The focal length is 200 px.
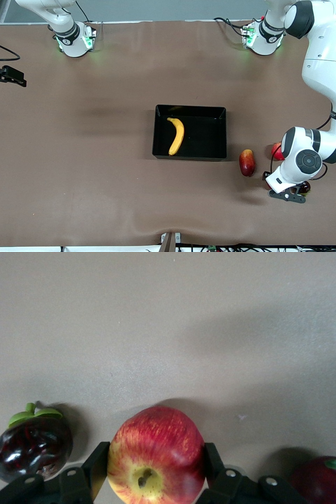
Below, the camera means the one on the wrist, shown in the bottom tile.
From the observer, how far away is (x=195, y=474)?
129 mm

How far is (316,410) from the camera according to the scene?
166 mm

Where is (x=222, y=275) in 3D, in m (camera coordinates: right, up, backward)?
(0.043, 0.086, -0.167)

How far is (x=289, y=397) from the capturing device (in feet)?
0.553

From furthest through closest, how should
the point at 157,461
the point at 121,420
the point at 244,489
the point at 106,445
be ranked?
the point at 121,420 → the point at 106,445 → the point at 157,461 → the point at 244,489

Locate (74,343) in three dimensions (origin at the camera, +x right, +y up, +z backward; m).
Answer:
(-0.092, 0.035, -0.196)

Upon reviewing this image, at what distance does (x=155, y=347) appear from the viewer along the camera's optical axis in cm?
18.3

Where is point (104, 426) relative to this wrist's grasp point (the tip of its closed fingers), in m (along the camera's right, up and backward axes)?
(-0.054, 0.017, -0.036)

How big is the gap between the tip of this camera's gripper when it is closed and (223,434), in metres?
0.062

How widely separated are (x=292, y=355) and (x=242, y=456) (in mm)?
97

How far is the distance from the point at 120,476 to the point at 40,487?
45 millimetres

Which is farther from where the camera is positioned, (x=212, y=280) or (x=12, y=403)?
(x=12, y=403)

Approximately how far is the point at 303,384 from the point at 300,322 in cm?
5.0

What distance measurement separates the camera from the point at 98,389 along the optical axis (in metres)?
0.197

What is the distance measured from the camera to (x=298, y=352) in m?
0.164

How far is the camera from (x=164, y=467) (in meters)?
0.125

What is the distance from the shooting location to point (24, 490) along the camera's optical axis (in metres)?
0.095

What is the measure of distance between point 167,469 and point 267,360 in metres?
0.117

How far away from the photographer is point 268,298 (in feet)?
0.534

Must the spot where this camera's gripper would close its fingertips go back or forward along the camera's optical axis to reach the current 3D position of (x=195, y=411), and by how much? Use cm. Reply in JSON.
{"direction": "forward", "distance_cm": 1.9}

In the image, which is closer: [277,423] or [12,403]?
[277,423]

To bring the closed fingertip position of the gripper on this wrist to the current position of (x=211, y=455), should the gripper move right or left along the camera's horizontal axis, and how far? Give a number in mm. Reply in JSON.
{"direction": "right", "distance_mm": 38}

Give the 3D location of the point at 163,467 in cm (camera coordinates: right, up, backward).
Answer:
(-0.4, -5.3, -12.5)

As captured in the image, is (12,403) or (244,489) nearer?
(244,489)

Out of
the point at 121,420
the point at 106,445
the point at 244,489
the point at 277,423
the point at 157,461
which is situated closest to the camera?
the point at 244,489

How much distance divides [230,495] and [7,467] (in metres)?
0.172
